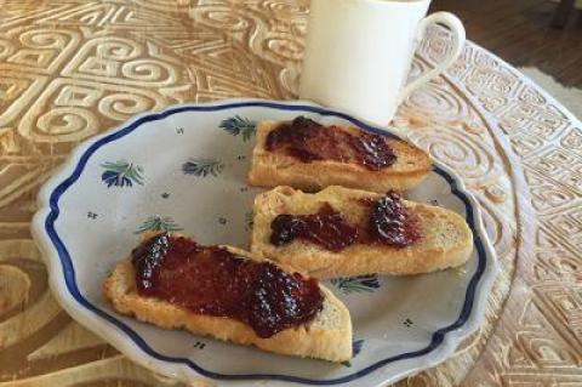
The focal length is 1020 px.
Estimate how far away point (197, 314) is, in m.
0.515
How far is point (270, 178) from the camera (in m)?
0.643
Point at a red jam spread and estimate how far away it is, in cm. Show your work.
Pixel: (224, 285)
Opposite edges: (132, 259), (319, 309)
Size in the image = √((319 − 132)² + (309 − 259)²) = 194 px
Real size ≈ 10.1 cm
Depth = focal length × real size / size in the image = 1020 × 10.1 / 194 = 53.1 cm
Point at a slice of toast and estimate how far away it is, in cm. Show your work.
Pixel: (237, 331)
Opposite edges: (103, 290), (351, 341)
Size in the image = √((351 − 103)² + (341 − 290)²) = 253 px
Real size ≈ 12.8 cm
Depth = focal length × real size / size in the image = 1020 × 12.8 / 253 = 51.6 cm
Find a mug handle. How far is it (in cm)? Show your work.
Pixel: (451, 56)
Opposite edges: (401, 101), (454, 15)
Size in the image = √((454 − 401)² + (101 − 15)²) = 101 px
Real size ≈ 7.0 cm
Depth = focal length × real size / size in the image = 1020 × 7.0 / 101 = 70.7 cm
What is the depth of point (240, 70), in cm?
78.1
